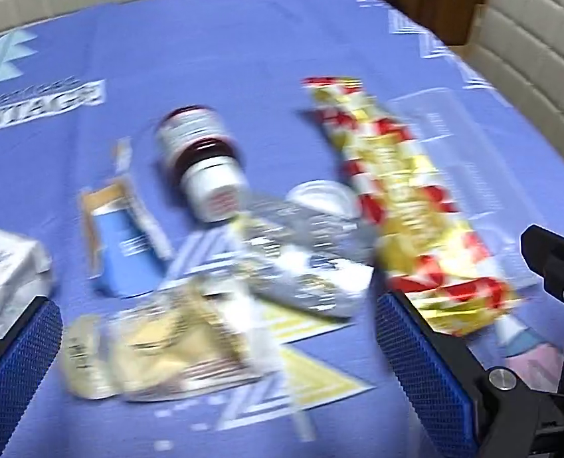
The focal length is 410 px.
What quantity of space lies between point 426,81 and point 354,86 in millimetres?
116

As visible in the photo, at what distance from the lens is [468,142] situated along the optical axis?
0.954ft

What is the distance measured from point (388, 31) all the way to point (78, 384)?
0.455m

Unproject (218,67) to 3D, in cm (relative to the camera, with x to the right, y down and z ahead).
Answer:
(-5.6, -14.9, 35.3)

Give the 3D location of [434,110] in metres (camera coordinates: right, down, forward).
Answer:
(0.125, -0.091, 0.304)

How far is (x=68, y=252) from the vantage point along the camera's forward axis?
0.725ft

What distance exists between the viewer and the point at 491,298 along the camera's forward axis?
18.8 cm

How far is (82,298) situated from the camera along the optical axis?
0.204 m

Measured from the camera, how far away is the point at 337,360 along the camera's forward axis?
195 mm

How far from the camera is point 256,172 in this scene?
0.271m

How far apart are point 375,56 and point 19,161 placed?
0.346 metres

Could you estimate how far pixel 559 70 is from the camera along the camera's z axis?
1.420 ft

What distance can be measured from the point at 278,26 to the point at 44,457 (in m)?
0.444

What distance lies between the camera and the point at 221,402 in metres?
0.179

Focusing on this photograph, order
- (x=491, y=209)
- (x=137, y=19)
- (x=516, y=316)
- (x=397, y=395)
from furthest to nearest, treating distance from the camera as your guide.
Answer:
1. (x=137, y=19)
2. (x=491, y=209)
3. (x=516, y=316)
4. (x=397, y=395)

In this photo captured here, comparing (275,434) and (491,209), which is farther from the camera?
(491,209)

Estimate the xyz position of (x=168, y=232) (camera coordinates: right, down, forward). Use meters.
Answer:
(-0.067, 0.003, 0.236)

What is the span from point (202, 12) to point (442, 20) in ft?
5.239

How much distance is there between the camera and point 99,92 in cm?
32.5

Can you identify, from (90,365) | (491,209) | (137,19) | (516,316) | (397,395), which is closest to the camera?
(90,365)

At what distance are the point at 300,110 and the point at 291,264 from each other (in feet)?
0.479

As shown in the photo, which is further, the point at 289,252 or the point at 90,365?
the point at 289,252

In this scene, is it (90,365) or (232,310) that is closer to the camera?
(90,365)
